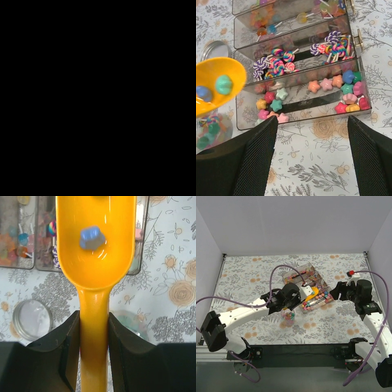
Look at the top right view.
[request] Width of the green candy near (224, 84) please.
[reply] 2.0 centimetres
